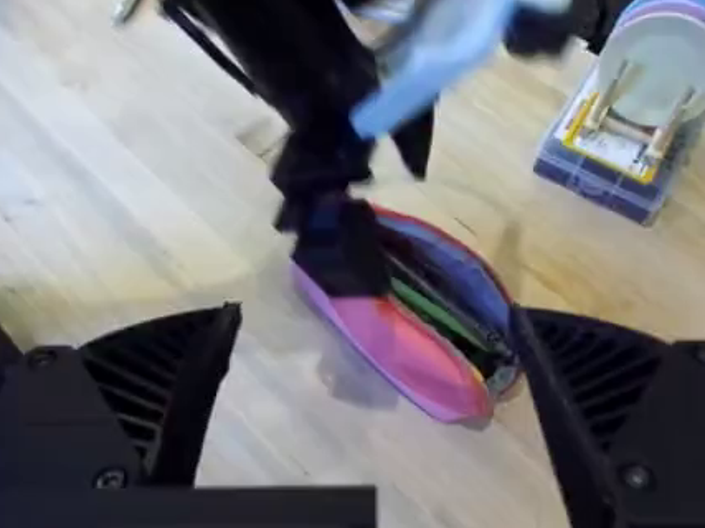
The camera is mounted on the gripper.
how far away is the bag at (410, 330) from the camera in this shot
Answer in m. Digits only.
0.462
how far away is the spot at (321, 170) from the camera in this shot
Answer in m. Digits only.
0.331
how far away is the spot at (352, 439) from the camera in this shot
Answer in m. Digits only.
0.497
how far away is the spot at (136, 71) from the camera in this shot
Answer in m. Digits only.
0.710
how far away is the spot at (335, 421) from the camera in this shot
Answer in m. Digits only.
0.505
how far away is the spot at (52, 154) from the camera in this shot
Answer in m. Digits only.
0.646
